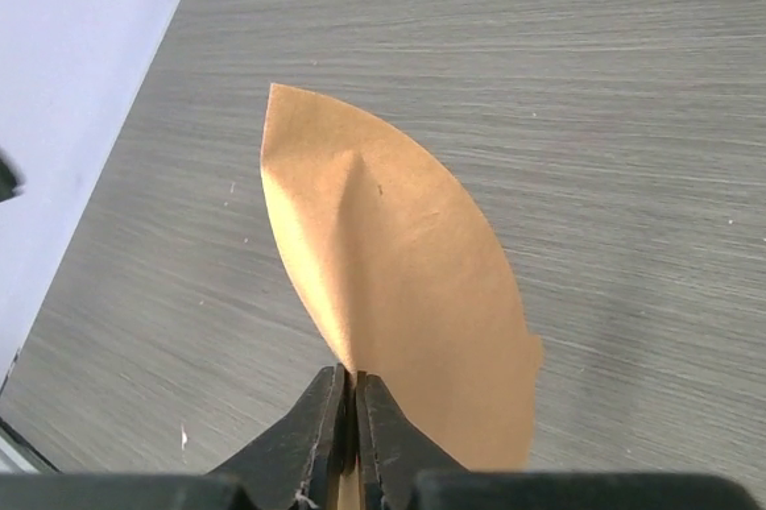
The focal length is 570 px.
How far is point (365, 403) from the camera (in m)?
0.116
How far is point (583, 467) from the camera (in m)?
0.333
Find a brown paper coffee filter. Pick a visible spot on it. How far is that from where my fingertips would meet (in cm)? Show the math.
Where the fingertips would meet: at (347, 383), depth ≈ 14.9 cm
Brown paper coffee filter: at (389, 244), depth ≈ 13.3 cm
Forward = object depth - fingertip depth = 13.3 - 14.9 = -1.6 cm
Right of the fingertips ≈ 1.0 cm
Down from the fingertips ≈ -3.4 cm
Straight-line distance = √(forward² + right² + down²) = √((-1.6)² + 1.0² + (-3.4)²) = 3.9 cm
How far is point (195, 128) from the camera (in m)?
0.625
